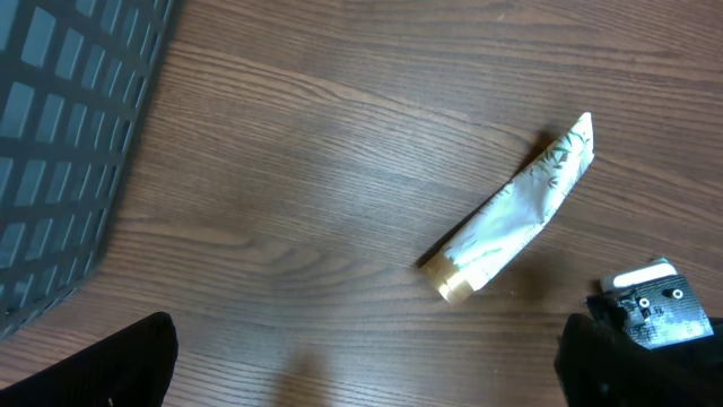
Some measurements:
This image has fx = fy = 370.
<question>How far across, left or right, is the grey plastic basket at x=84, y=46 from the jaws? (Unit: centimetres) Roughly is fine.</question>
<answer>16 to the left</answer>
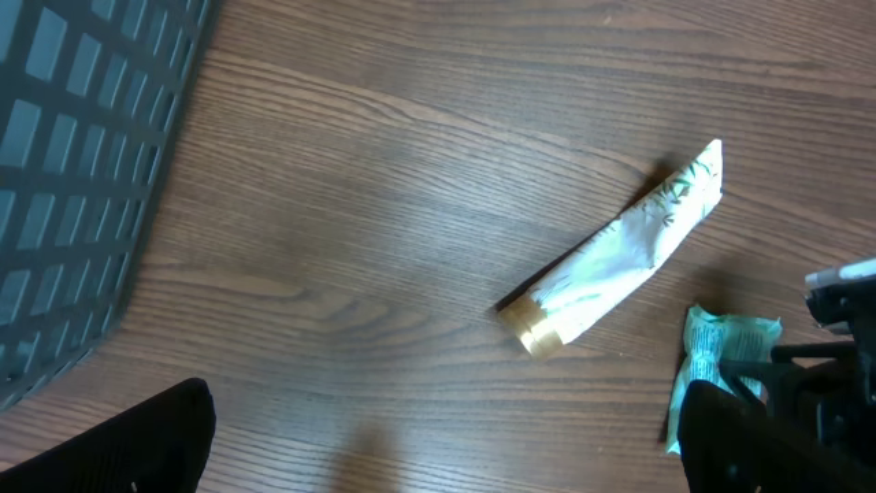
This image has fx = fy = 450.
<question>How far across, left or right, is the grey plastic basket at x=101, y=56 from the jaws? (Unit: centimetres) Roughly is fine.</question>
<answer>16 to the left</answer>
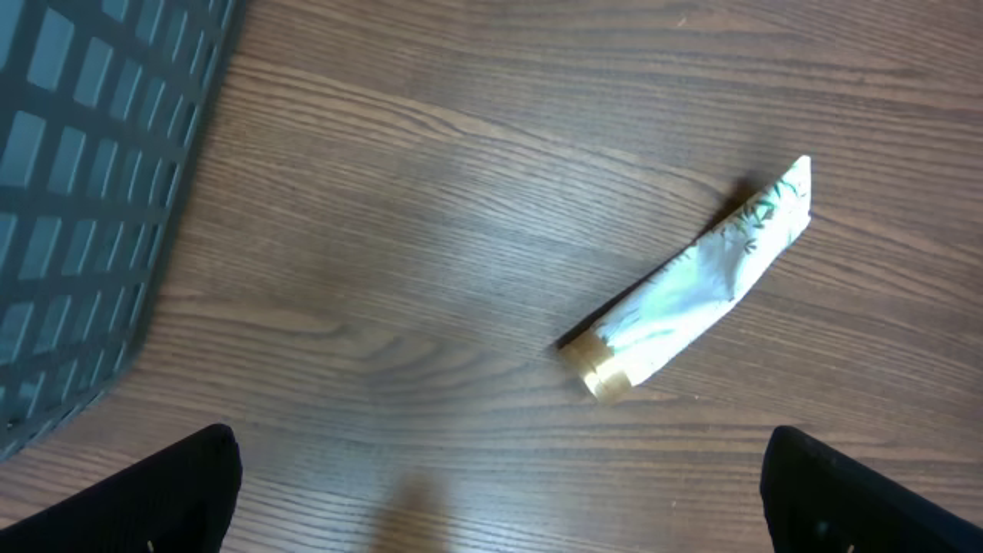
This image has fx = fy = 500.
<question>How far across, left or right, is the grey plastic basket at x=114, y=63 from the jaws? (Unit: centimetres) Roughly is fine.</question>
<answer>15 to the left</answer>
